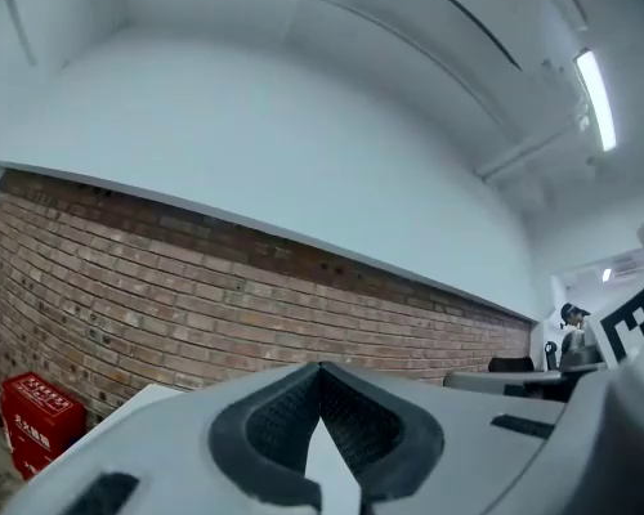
**Question:** Quick one: depth of the point at <390, 174>?
[A] 3866 mm
[B] 2013 mm
[C] 1049 mm
**Answer:** C

**Question:** For the log: distance between the point at <168, 310> and the point at <371, 301>?
[A] 892 mm
[B] 372 mm
[C] 576 mm
[D] 240 mm
**Answer:** A

**Question:** Give me the direct distance from the point at <390, 174> to the point at <276, 134>.
[A] 657 mm
[B] 448 mm
[C] 964 mm
**Answer:** A

**Question:** How far does the camera sit from the point at <421, 159>?
[A] 1257 mm
[B] 12684 mm
[C] 2716 mm
[D] 5869 mm
**Answer:** A

**Question:** Distance from camera to the point at <468, 169>: does it exceed 1300 mm?
[A] No
[B] Yes
**Answer:** B

**Question:** Taking depth into account, what's the distance between the point at <468, 169> and the point at <495, 246>?
[A] 1580 mm
[B] 812 mm
[C] 3072 mm
[D] 418 mm
**Answer:** B

**Question:** Can you tell how far the point at <276, 134> is from the camera?
[A] 1566 mm
[B] 225 mm
[C] 820 mm
[D] 430 mm
**Answer:** C

